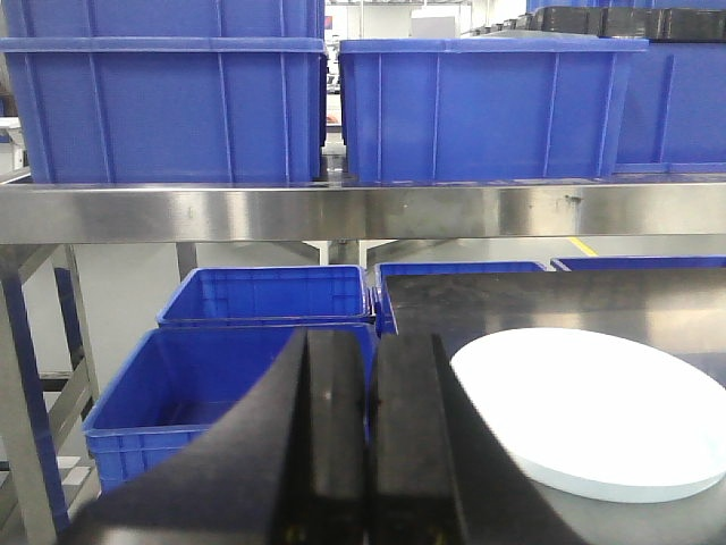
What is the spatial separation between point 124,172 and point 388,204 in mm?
298

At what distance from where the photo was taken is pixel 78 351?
1.43 metres

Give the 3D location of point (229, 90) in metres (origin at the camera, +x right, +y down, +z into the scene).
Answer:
(-0.133, -0.169, 0.602)

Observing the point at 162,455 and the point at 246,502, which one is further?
the point at 162,455

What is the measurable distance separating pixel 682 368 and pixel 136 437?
0.67 metres

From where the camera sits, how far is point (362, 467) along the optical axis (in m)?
0.08

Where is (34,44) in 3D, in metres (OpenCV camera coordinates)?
(-0.317, -0.203, 0.561)

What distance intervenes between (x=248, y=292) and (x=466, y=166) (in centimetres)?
79.5

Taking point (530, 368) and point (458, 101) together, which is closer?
point (530, 368)

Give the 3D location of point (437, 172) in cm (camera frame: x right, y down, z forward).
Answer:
(9.7, -8.8, 64.5)

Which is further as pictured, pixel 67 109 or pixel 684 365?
pixel 67 109

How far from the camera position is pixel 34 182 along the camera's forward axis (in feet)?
2.06

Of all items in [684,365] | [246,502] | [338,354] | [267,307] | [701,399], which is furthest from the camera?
[267,307]

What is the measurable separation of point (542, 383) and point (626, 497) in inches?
4.64

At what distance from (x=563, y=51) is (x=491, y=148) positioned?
12.3 cm

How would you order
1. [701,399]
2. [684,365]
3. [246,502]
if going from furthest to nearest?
[684,365]
[701,399]
[246,502]

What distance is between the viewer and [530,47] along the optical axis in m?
0.60

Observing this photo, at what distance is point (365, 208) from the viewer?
0.61m

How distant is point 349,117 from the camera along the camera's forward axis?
0.61 metres

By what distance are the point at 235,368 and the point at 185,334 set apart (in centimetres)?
11.7

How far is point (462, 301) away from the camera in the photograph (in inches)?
22.33

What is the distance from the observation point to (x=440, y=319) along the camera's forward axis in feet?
1.73

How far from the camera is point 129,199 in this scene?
59.6cm
